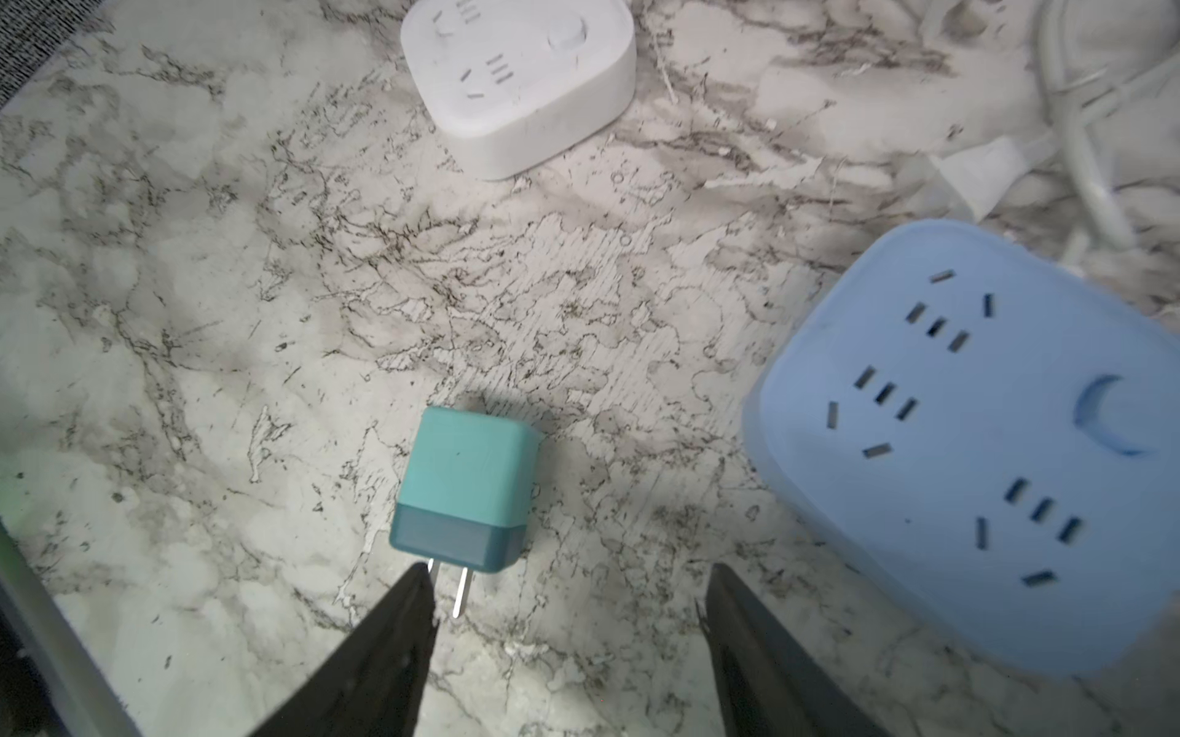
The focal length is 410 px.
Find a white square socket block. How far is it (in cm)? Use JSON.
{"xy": [522, 70], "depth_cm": 18.0}
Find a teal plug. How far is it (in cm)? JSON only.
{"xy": [464, 497], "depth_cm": 13.5}
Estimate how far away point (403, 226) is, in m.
0.21
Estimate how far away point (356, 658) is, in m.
0.07
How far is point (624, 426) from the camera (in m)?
0.16
